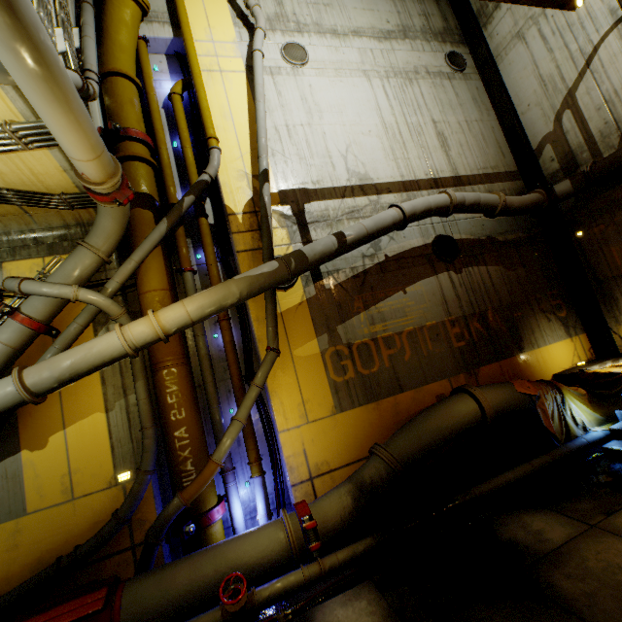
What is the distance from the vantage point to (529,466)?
19.1 feet

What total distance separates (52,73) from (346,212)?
238 inches

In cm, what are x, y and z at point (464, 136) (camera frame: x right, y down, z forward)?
(482, -549, 979)

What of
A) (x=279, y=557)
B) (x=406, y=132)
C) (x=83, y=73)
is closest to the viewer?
(x=279, y=557)

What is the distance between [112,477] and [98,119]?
7.26 metres

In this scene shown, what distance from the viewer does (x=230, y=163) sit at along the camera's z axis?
754 centimetres

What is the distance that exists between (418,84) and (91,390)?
39.7ft

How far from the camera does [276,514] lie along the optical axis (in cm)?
646

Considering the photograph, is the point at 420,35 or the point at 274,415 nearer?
the point at 274,415

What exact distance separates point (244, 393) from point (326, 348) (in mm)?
2023

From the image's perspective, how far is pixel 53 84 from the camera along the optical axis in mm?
3260

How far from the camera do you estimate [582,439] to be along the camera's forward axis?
6281 mm

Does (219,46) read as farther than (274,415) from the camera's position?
Yes

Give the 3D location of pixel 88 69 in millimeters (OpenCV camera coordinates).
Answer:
(-4162, -4526, 5828)

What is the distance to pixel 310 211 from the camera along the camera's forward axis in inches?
307

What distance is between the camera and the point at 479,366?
7.99 m

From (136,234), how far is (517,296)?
9834 millimetres

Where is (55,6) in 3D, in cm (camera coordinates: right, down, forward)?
(-462, -551, 563)

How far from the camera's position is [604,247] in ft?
27.9

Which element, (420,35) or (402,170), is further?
(420,35)

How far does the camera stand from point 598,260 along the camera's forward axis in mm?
8703

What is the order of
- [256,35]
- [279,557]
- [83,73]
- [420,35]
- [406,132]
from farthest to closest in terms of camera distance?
[420,35]
[406,132]
[256,35]
[83,73]
[279,557]

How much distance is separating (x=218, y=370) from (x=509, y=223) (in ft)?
30.7
